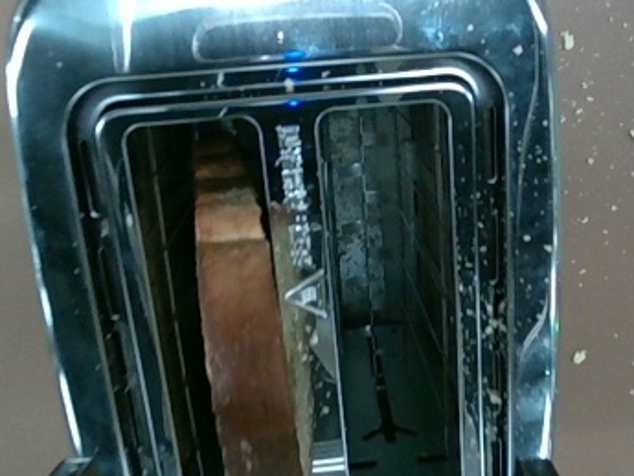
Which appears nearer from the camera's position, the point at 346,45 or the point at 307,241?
the point at 346,45

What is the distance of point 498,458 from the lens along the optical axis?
22.7 centimetres

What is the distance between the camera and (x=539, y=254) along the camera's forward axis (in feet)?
0.674

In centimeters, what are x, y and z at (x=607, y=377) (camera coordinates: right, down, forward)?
(17.6, 8.5, 42.7)

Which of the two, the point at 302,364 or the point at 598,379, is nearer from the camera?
the point at 302,364

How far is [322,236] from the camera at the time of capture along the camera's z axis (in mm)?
203

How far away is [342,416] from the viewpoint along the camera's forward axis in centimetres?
22.3

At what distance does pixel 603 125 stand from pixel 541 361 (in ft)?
0.682

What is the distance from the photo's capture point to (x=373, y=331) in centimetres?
25.3

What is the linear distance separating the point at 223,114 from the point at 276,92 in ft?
0.051

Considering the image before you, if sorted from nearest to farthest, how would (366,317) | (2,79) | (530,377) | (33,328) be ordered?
(530,377) < (366,317) < (2,79) < (33,328)

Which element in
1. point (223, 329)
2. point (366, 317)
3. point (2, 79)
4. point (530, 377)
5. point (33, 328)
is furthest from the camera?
point (33, 328)

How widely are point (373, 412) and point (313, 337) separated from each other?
0.178ft

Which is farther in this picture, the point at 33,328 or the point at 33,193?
the point at 33,328

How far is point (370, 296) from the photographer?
250 mm

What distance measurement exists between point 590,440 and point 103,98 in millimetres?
376

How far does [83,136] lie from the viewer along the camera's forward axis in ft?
0.632

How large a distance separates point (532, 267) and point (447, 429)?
6.4cm

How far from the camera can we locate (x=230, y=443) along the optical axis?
0.559 feet

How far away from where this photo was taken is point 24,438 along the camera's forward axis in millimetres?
431

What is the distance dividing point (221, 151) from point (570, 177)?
0.242 meters

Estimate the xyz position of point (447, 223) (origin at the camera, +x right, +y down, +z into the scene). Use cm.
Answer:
(3.8, -0.4, 20.5)

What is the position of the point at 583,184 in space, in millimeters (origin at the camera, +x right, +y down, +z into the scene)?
(148, -30, 388)
